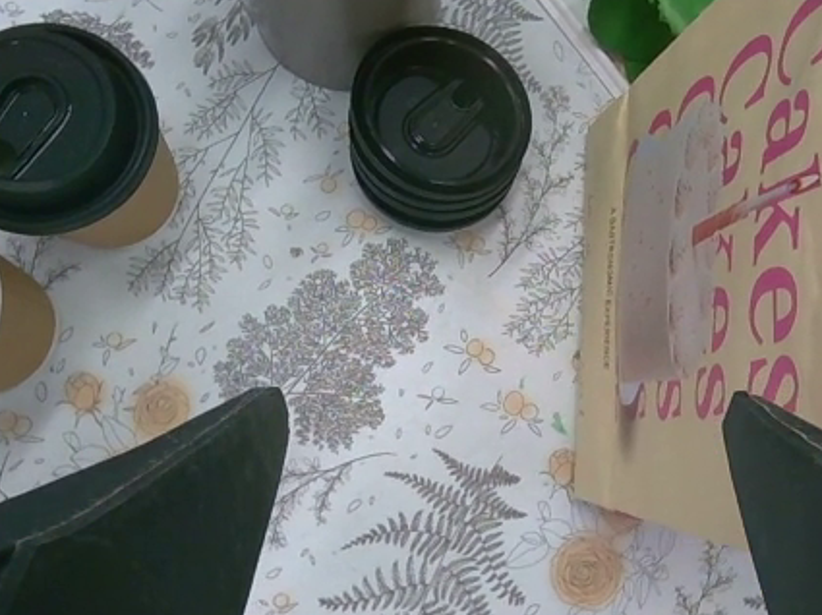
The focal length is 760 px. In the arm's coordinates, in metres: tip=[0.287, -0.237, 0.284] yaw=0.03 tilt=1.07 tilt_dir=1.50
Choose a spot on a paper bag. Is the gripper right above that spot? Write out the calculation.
Paper bag: pixel (757, 180)
Going straight down, the gripper lands at: (428, 441)
Error right in the image ≈ 0.087 m
Error up in the image ≈ 0.074 m
Image right, in the arm's axes = (cos(yaw), sin(yaw)) = (cos(0.03), sin(0.03)) = (1.000, 0.030)
Image up, in the arm's axes = (-sin(yaw), cos(yaw)) = (-0.030, 1.000)
Move = error right × image right + error up × image up = 0.087 × (1.000, 0.030) + 0.074 × (-0.030, 1.000) = (0.085, 0.077) m
New position = tip + move = (0.287, -0.237) + (0.085, 0.077) = (0.372, -0.160) m
Length of the move = √(0.085² + 0.077²) = 0.115 m
Lined up (within 0.02 m)? 0.115 ≥ 0.02, so no
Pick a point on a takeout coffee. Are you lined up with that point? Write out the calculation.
Takeout coffee: pixel (45, 142)
Going straight down, the gripper lands at: (428, 441)
Error right in the image ≈ -0.160 m
Error up in the image ≈ 0.113 m
Image right, in the arm's axes = (cos(yaw), sin(yaw)) = (cos(0.03), sin(0.03)) = (1.000, 0.030)
Image up, in the arm's axes = (-sin(yaw), cos(yaw)) = (-0.030, 1.000)
Move = error right × image right + error up × image up = -0.160 × (1.000, 0.030) + 0.113 × (-0.030, 1.000) = (-0.163, 0.108) m
New position = tip + move = (0.287, -0.237) + (-0.163, 0.108) = (0.124, -0.129) m
Length of the move = √((-0.163)² + 0.108²) = 0.196 m
Lined up (within 0.02 m)? 0.196 ≥ 0.02, so no
